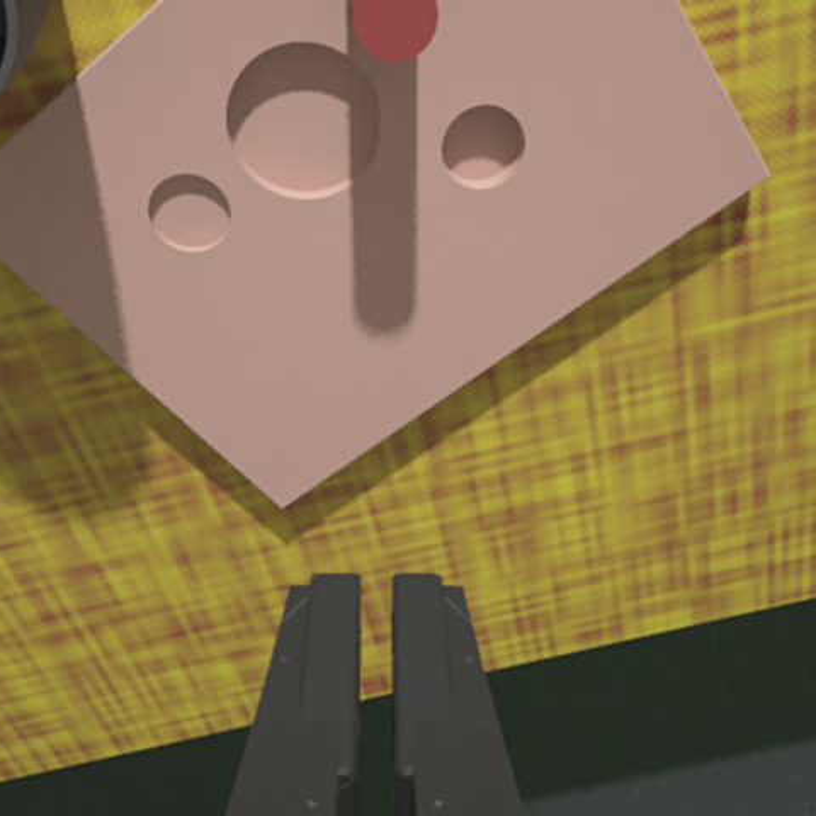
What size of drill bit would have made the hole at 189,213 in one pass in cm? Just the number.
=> 2.3
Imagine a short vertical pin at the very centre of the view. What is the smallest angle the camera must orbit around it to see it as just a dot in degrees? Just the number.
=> 33
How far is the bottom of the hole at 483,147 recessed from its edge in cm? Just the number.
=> 0.8
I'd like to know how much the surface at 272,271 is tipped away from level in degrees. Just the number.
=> 0
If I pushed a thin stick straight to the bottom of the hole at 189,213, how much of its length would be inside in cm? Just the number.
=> 0.3
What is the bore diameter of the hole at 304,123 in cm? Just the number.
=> 4.3
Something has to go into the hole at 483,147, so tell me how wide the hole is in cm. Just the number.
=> 2.4
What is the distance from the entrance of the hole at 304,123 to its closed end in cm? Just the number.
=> 0.6
